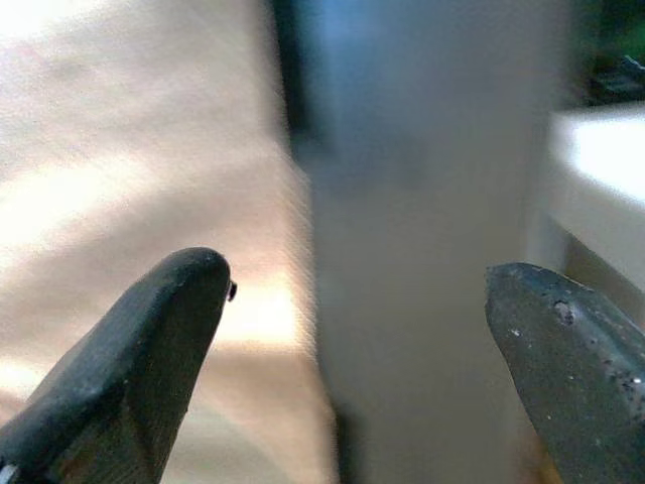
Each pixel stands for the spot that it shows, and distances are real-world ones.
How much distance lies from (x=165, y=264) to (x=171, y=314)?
0.018 meters

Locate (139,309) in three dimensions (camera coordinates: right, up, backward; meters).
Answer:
(-0.031, -0.012, -0.068)

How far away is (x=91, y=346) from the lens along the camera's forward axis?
0.204 feet

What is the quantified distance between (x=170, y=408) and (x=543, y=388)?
0.069 m

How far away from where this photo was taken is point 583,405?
0.220ft

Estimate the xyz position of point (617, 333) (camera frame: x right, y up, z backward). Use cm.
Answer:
(4.6, -1.5, -6.3)

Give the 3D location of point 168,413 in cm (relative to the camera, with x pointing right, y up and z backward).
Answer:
(-2.7, -3.1, -7.1)

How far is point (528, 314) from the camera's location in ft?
0.264

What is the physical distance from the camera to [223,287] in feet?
0.336

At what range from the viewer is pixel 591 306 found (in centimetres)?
6.9

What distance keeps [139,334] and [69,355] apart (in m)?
0.013

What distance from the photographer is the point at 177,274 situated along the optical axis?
8.0cm

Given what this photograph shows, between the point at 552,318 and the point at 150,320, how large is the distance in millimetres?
71

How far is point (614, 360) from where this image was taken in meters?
0.061

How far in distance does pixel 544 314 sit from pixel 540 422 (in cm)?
2.2

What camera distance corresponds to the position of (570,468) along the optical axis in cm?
7.1

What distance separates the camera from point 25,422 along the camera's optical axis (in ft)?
0.173

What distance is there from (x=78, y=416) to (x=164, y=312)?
2.1 cm
